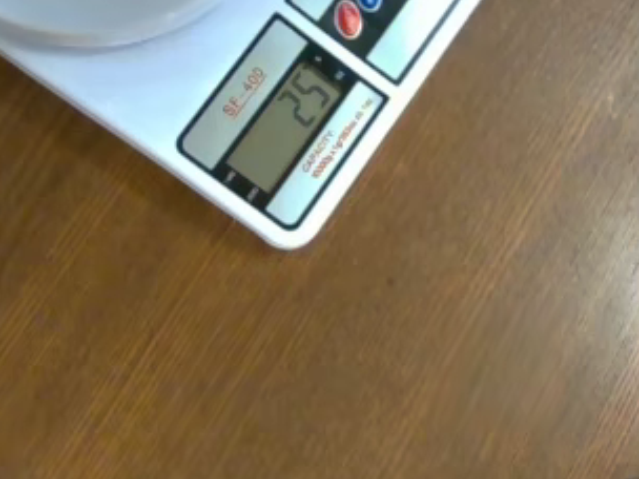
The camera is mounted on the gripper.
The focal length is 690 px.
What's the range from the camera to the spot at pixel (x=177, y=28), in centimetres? 26.3 centimetres
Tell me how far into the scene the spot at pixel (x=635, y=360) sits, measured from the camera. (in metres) 0.280 metres
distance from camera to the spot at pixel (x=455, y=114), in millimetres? 294 millimetres
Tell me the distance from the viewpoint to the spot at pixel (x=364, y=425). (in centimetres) 26.3 centimetres
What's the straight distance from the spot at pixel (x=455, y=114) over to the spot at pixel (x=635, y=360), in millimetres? 125 millimetres
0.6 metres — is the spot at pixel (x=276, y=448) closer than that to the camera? yep
